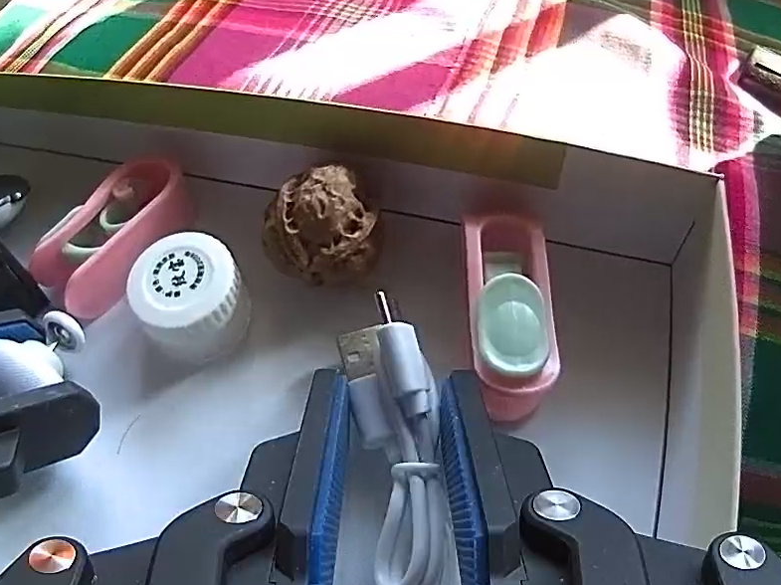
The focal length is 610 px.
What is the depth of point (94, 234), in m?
0.149
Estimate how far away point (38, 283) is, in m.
0.146
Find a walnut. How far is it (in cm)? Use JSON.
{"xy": [322, 226], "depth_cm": 13.3}
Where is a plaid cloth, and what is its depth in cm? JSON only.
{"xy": [566, 1], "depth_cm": 23.0}
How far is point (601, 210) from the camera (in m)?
0.141
